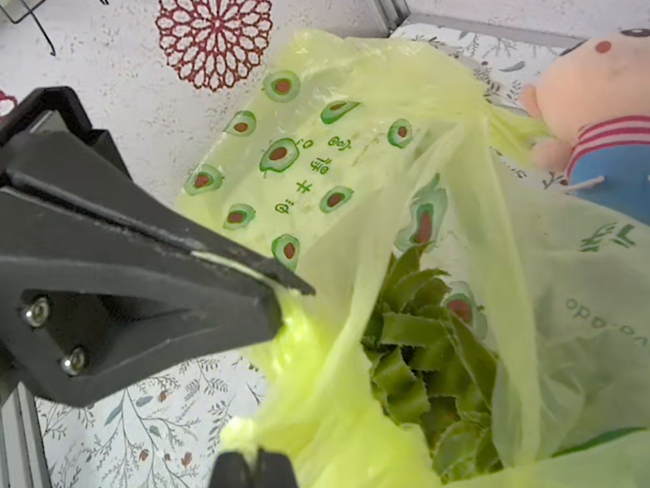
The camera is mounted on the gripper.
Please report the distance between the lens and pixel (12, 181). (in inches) Around 5.6 in.
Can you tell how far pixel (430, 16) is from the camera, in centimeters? It's about 80.7 cm away.
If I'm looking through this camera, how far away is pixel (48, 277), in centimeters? 13.0 cm, roughly.
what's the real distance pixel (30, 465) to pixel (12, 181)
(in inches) approx 24.1 in
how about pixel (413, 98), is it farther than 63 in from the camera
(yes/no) No.
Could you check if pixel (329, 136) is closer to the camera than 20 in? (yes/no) No.
